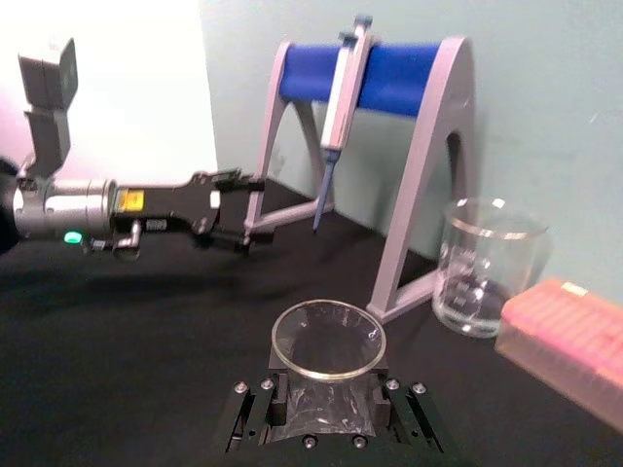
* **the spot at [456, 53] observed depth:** 12.7 in
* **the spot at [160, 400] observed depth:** 12.4 in
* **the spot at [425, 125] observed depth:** 13.7 in
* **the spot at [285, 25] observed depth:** 26.7 in
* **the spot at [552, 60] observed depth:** 13.8 in
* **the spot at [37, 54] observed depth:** 9.5 in
